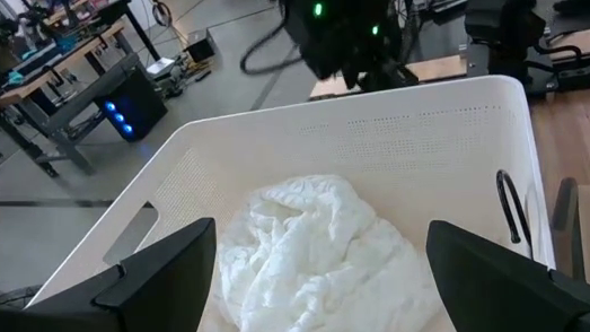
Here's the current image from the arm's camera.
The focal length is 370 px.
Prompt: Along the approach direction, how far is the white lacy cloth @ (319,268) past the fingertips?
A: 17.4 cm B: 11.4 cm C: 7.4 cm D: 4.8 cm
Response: A: 17.4 cm

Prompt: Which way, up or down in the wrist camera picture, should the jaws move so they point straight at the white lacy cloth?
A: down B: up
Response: A: down

